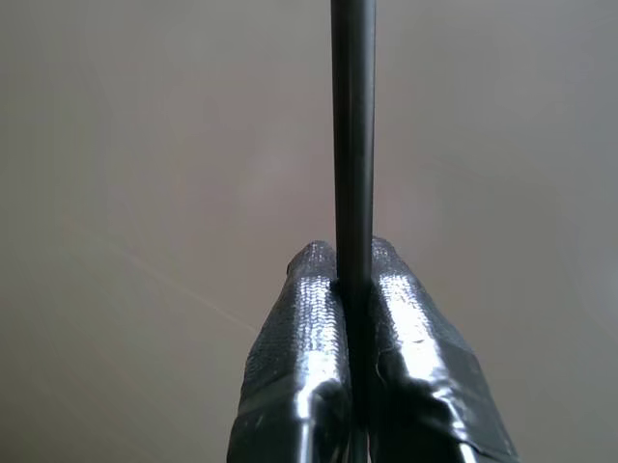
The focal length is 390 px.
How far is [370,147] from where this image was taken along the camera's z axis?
6.8 cm

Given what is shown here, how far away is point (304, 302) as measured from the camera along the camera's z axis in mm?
67

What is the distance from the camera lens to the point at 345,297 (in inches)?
2.91

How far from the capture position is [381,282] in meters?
0.071

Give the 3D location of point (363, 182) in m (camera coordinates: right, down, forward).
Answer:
(0.010, -0.007, 0.068)

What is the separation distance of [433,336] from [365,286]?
1.6cm

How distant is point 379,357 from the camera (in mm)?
60

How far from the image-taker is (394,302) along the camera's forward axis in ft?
0.217

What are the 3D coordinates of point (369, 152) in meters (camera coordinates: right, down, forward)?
(0.011, -0.013, 0.068)

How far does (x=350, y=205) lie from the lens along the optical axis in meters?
0.068

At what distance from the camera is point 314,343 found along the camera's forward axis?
0.198 feet

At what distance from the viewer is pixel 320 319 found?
0.064 m

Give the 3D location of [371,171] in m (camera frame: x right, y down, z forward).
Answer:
(0.011, -0.010, 0.069)
